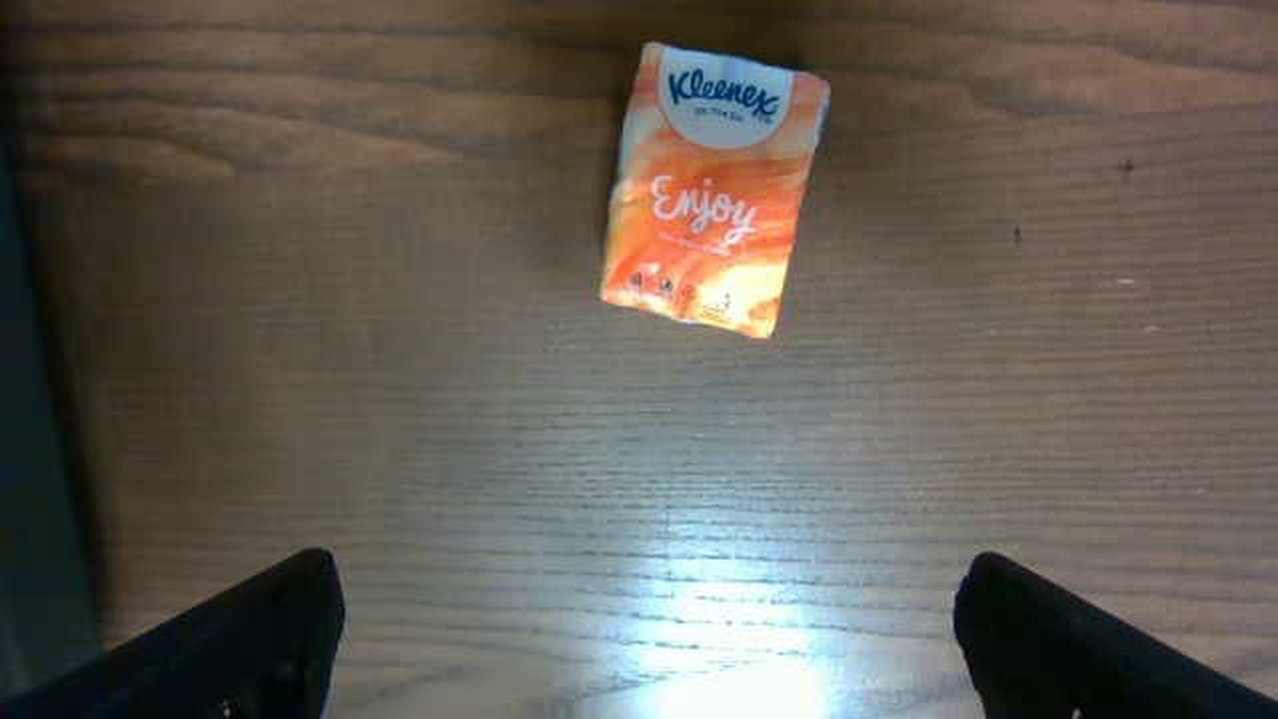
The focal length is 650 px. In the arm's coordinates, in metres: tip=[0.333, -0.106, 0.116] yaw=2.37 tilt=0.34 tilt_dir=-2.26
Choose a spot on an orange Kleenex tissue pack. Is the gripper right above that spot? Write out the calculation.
Orange Kleenex tissue pack: pixel (713, 190)
Going straight down, the gripper lands at: (653, 417)
Offset right in the image ≈ 0.017 m
Offset up in the image ≈ 0.070 m
Image right, in the arm's axes = (cos(yaw), sin(yaw)) = (cos(2.37), sin(2.37)) = (-0.717, 0.697)
Image up, in the arm's axes = (-sin(yaw), cos(yaw)) = (-0.697, -0.717)
Move = offset right × image right + offset up × image up = 0.017 × (-0.717, 0.697) + 0.070 × (-0.697, -0.717) = (-0.061, -0.038) m
New position = tip + move = (0.333, -0.106) + (-0.061, -0.038) = (0.272, -0.144) m
Distance to move = √((-0.061)² + (-0.038)²) = 0.072 m
Lined up (within 0.02 m)? 0.072 ≥ 0.02, so no
